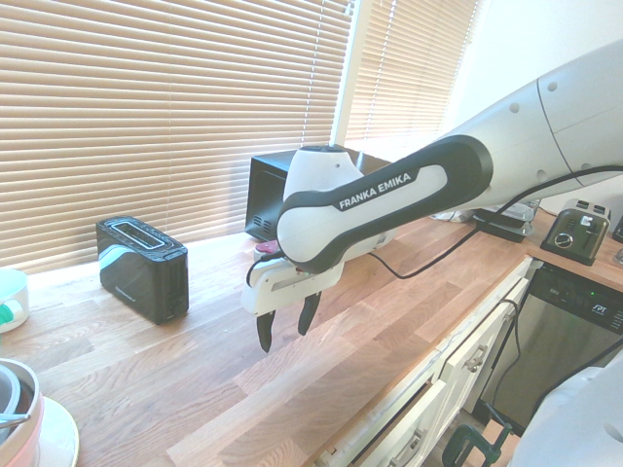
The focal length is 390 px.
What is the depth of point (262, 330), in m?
0.64
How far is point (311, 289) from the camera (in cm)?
65.4
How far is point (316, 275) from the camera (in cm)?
65.0
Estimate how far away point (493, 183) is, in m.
0.34
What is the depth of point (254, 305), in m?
0.57
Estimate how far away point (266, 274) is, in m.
0.56
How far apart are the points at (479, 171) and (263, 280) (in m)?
0.33
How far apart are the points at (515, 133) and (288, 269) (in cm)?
35.8
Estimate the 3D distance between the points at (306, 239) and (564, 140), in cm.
25.8
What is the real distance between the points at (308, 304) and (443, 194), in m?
0.40
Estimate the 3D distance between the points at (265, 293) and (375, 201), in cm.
25.5
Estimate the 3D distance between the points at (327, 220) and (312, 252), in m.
0.04
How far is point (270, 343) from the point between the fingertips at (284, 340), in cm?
5.1
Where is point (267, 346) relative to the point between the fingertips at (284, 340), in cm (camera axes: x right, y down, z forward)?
-2.6, -0.1, -4.7
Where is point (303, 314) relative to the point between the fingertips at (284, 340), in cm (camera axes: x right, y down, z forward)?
3.3, -4.2, 1.4
